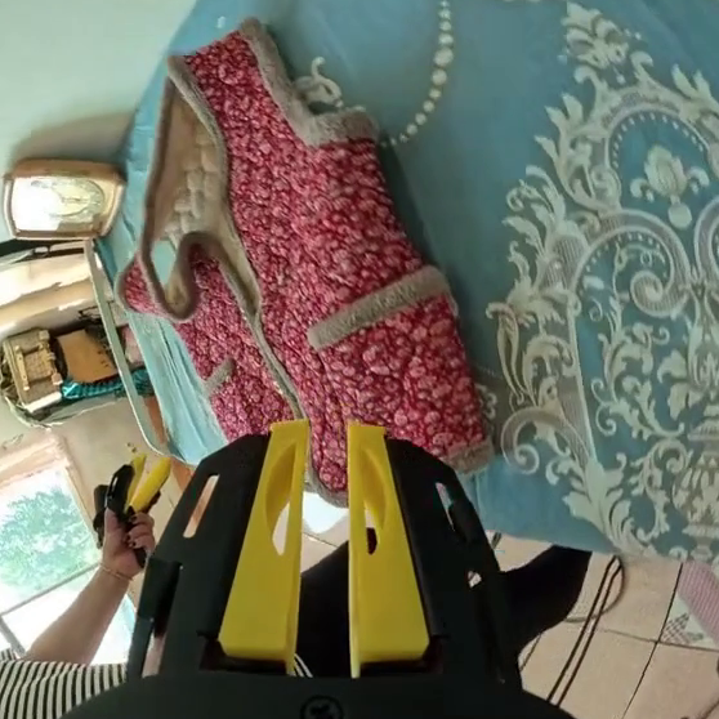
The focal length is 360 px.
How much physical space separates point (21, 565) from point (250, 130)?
11.904 feet

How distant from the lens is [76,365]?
185.9cm

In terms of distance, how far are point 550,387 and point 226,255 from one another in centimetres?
47.2

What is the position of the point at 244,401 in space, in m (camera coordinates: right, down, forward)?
(-0.186, 0.064, 0.560)

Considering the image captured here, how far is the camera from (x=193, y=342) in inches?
25.09

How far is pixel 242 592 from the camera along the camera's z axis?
5.7cm

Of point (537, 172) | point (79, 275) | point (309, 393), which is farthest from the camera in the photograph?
point (79, 275)

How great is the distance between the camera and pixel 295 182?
0.363 meters

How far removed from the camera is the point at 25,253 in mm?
922

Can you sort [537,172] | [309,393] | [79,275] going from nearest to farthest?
1. [537,172]
2. [309,393]
3. [79,275]

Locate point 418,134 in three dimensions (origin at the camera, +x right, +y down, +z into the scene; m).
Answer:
(0.055, -0.205, 0.300)

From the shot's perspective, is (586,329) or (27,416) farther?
(27,416)

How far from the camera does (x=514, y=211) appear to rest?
26.6 cm

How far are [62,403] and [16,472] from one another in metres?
0.873

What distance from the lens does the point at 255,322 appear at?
47.7 centimetres

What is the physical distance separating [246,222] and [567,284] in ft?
1.242

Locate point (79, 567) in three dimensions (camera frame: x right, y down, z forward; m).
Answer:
(-2.484, 1.713, 2.189)

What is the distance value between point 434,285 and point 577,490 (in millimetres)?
213

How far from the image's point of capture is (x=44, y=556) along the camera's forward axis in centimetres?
199.9

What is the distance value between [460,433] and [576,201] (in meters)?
0.210

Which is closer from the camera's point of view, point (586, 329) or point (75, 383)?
point (586, 329)

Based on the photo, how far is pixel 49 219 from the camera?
78.2 centimetres

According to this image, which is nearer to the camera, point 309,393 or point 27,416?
point 309,393
